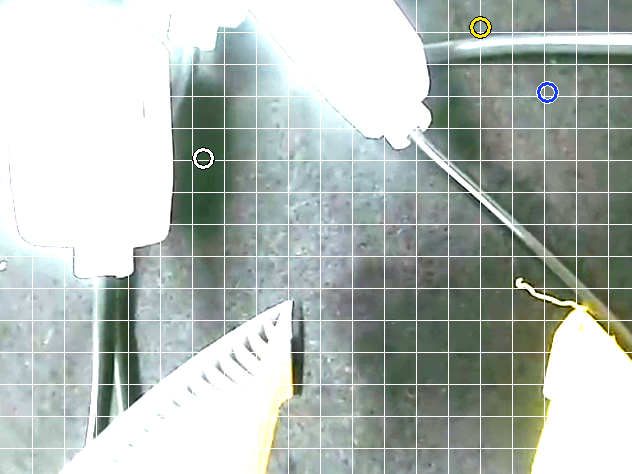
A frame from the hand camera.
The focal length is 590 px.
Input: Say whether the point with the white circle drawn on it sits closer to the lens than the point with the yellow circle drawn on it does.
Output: No
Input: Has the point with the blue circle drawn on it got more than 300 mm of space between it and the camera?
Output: No
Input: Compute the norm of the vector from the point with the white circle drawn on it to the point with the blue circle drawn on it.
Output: 83 mm
